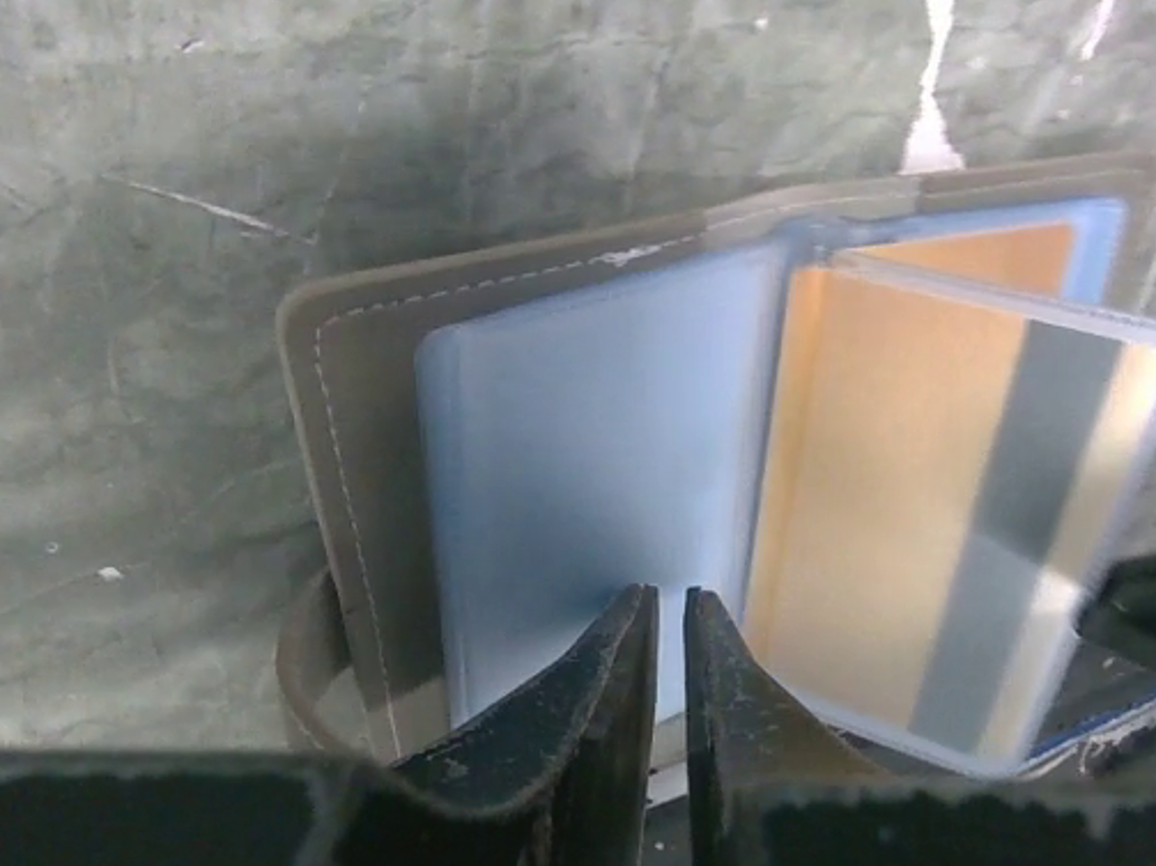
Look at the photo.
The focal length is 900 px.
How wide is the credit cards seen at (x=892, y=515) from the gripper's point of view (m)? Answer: Roughly 0.055 meters
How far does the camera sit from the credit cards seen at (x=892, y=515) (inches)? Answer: Roughly 5.8 inches
